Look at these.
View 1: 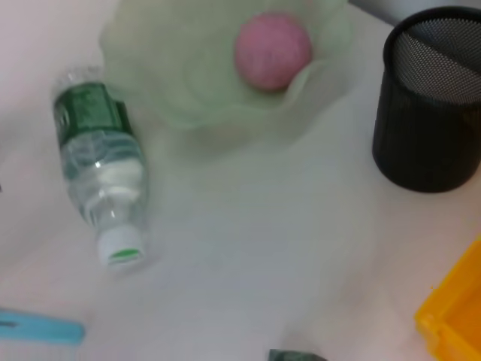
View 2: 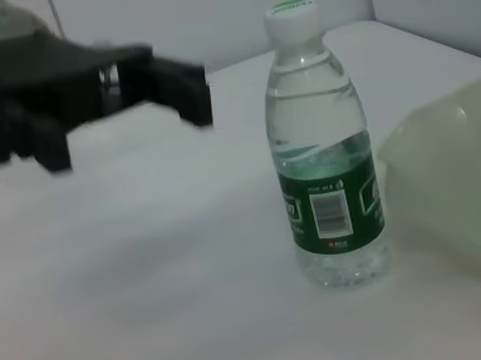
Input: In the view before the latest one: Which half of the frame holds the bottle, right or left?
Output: left
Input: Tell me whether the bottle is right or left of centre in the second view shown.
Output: right
